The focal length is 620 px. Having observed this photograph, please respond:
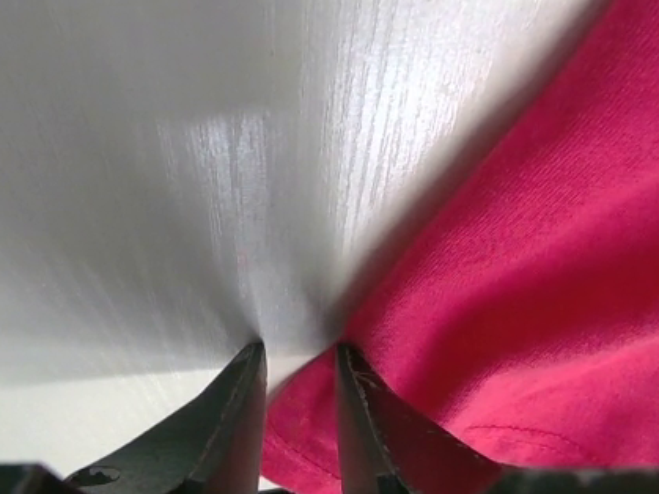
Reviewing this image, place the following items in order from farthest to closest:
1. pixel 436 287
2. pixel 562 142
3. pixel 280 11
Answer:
pixel 436 287 > pixel 562 142 > pixel 280 11

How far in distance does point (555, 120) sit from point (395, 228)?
0.104ft

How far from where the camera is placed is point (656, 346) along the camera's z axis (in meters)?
0.159

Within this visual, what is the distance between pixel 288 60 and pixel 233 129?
1.3cm

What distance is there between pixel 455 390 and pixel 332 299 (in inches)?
1.60

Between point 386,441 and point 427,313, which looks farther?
point 427,313

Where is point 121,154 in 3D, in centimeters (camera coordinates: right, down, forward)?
(-2.8, -1.2, 8.4)

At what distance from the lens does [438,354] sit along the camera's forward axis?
0.455 ft

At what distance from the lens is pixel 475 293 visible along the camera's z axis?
0.124 meters

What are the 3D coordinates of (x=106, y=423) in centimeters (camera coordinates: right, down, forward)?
(-5.7, 4.5, 15.3)

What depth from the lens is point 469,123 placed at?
92 mm

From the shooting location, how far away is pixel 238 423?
9.9 centimetres

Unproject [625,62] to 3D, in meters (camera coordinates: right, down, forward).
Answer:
(0.039, -0.024, 0.084)

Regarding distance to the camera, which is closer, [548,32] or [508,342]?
[548,32]

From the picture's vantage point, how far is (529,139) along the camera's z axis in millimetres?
95

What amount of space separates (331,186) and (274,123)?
0.017 m

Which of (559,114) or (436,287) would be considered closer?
(559,114)

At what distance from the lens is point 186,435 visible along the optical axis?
8.7cm

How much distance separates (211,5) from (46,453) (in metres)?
0.140

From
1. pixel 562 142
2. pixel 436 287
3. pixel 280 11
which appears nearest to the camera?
pixel 280 11

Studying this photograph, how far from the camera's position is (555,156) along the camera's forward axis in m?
0.096

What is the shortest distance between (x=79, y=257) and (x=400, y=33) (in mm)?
61

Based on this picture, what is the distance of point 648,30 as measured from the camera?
0.081m
